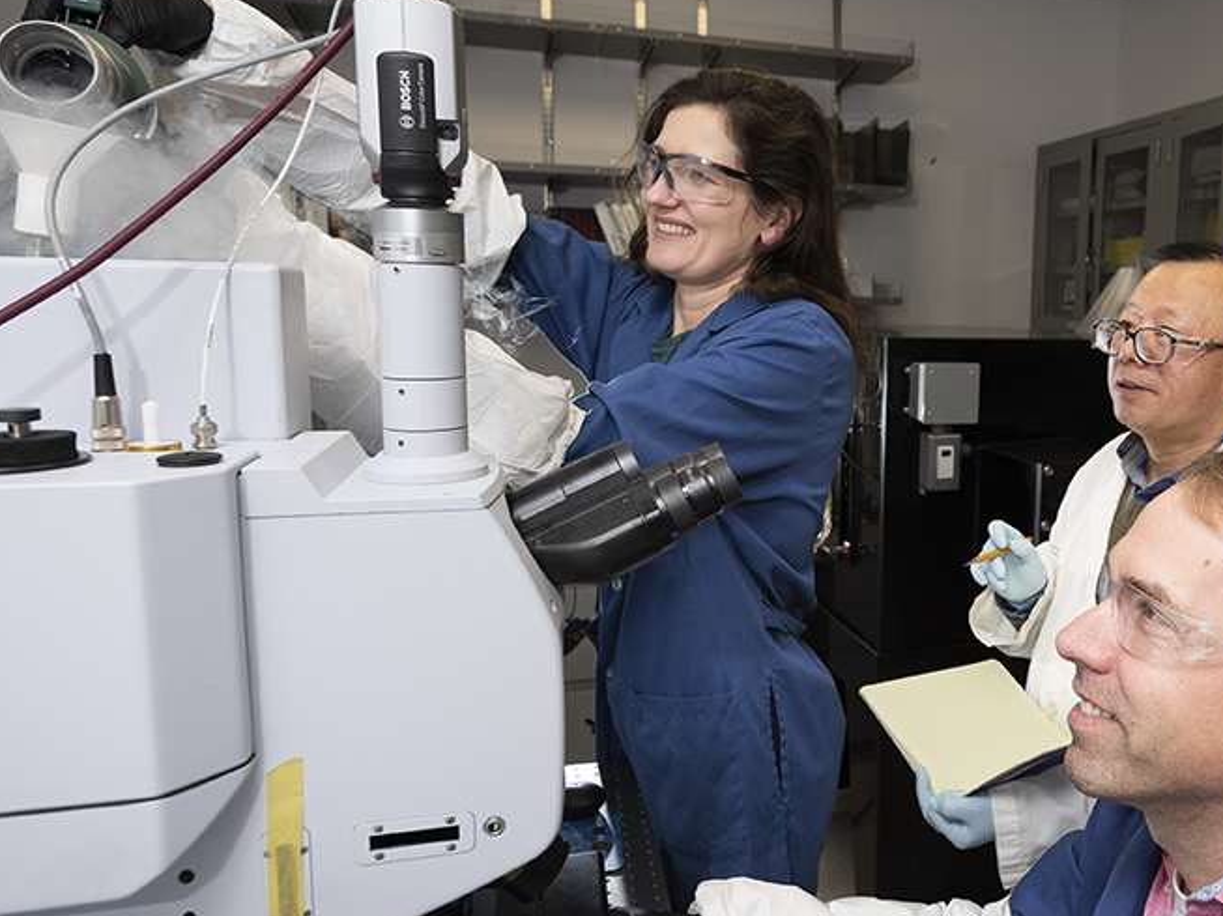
How far do you reckon the woman's safety glasses seen at (689, 176) is from the yellow notepad seen at (967, 726)? Answer in inches.
=> roughly 26.2 in
Which of the yellow notepad seen at (967, 726) or the man's eyeglasses seen at (1167, 629) is the shorter distance from the camera?
=> The man's eyeglasses is closest.
